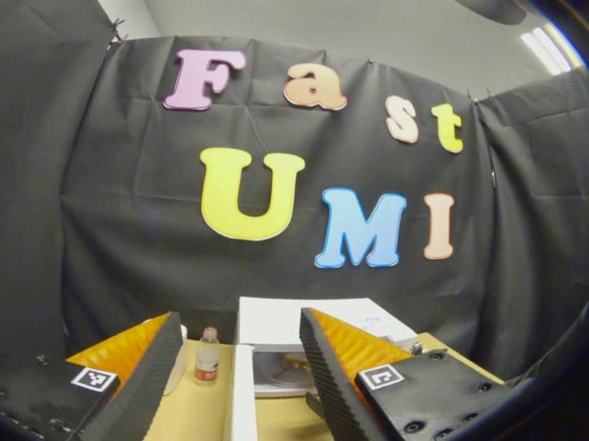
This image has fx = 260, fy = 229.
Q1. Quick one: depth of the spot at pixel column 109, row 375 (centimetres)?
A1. 6.0 centimetres.

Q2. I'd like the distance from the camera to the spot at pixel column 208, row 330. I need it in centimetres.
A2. Somewhere near 55.7 centimetres.

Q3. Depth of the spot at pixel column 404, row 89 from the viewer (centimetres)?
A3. 99.0 centimetres.

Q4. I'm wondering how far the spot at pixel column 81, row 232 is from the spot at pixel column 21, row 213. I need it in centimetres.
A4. It comes to 24.7 centimetres.

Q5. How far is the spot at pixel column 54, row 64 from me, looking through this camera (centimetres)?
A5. 40.1 centimetres or so.

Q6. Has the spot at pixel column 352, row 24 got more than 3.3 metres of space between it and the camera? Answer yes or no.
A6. no

